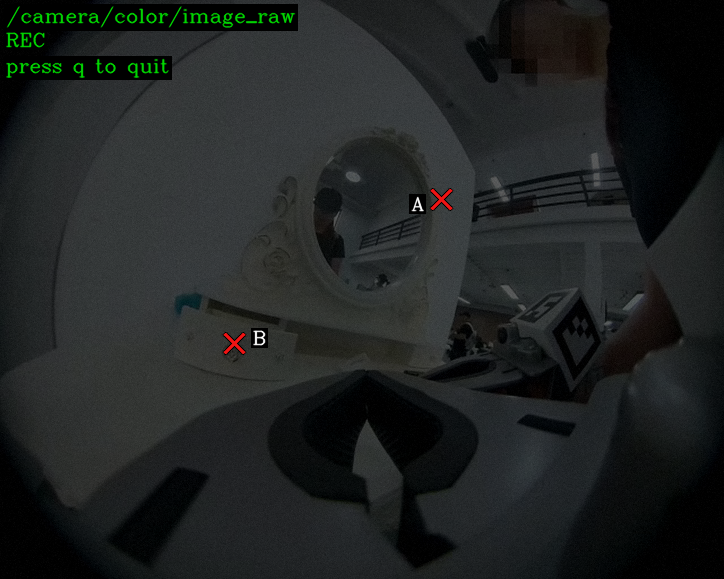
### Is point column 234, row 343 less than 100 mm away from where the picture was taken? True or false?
false

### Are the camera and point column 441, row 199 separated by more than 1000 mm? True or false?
false

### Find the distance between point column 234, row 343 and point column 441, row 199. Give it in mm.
865 mm

